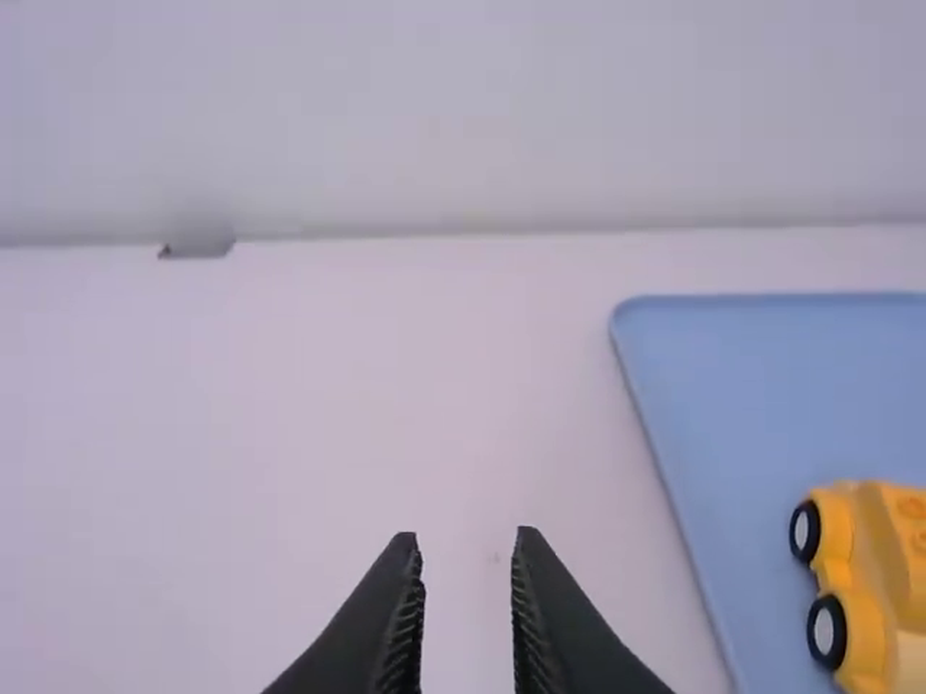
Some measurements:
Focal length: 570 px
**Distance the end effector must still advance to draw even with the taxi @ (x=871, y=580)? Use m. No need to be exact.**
It's 0.09 m.

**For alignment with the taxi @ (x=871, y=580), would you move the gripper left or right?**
Looks like right.

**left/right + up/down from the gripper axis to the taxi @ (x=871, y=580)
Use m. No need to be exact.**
The gripper should go 0.16 m to the right and 0.10 m down.

